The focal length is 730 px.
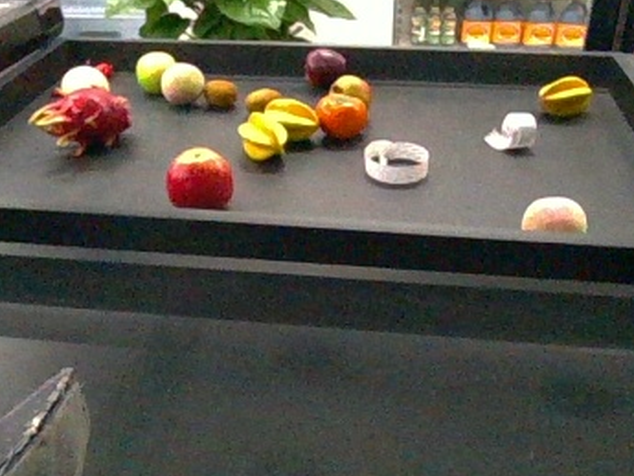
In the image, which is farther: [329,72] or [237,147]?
[329,72]

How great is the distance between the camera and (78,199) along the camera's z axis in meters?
1.104

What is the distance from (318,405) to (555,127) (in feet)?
2.717

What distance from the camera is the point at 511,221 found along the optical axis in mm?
1054

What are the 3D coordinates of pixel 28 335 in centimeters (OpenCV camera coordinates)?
(-33.2, 11.2, 83.9)

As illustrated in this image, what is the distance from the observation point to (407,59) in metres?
1.546

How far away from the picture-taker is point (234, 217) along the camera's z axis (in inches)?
36.86

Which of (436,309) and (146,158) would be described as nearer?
(436,309)

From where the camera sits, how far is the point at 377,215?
41.82 inches

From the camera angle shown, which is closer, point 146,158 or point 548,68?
point 146,158

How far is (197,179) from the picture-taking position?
1.026 meters

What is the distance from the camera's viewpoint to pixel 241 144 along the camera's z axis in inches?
50.16

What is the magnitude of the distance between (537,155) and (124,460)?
860 millimetres

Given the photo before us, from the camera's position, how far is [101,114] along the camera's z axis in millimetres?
1210

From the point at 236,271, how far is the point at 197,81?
685 mm

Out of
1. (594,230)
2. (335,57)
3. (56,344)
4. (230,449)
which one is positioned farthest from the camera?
(335,57)

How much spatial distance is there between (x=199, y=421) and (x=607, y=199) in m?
0.717

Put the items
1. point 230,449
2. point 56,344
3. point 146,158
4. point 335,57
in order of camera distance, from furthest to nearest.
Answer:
point 335,57 → point 146,158 → point 56,344 → point 230,449

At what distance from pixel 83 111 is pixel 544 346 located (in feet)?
2.651

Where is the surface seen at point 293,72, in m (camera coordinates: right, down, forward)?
(-0.052, -0.360, 1.585)

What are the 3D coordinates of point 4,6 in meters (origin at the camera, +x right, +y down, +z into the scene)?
(-0.685, -0.508, 1.579)

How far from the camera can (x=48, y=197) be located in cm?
111.0

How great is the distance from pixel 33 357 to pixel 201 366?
188mm
